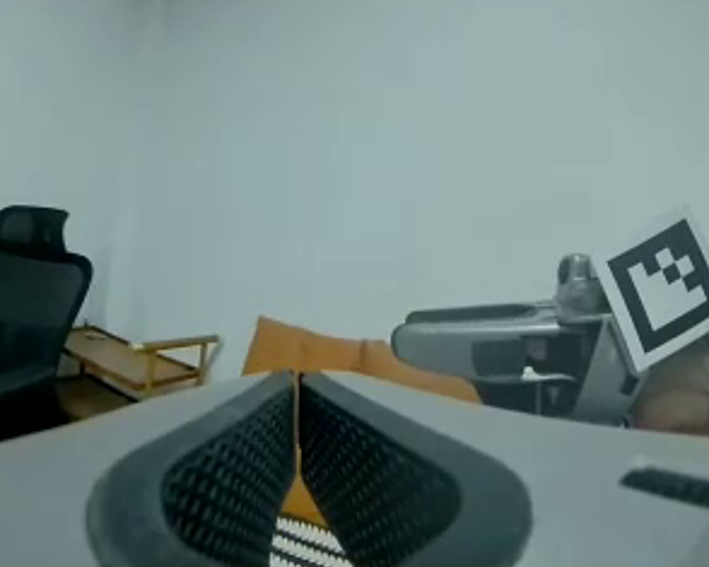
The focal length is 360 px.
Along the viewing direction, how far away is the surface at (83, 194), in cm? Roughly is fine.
Looks like 123 cm.

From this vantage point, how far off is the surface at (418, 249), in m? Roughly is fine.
It's 1.02 m away.

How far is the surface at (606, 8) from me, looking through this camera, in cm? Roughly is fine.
81 cm.

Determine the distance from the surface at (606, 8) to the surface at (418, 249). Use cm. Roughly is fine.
About 93 cm.

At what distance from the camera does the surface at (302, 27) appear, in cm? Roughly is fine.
About 110 cm from the camera.

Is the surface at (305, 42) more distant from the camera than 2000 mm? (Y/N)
N

